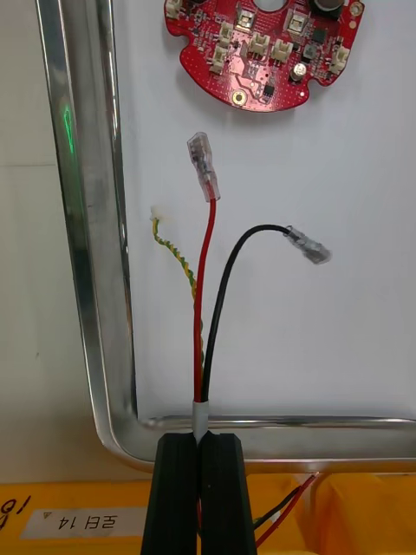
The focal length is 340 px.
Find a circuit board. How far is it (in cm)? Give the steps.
Pixel: (243, 55)
Endpoints: (180, 55), (348, 55)
Size in the image = 348 - 180 = 168 px
Physical size ~ 8.1 cm
Depth = focal length * physical size / size in the image = 340 * 8.1 / 168 = 16.4 cm
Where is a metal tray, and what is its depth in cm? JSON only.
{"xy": [80, 47], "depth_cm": 15.6}
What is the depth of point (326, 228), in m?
0.20
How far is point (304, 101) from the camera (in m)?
0.17
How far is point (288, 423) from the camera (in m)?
0.24
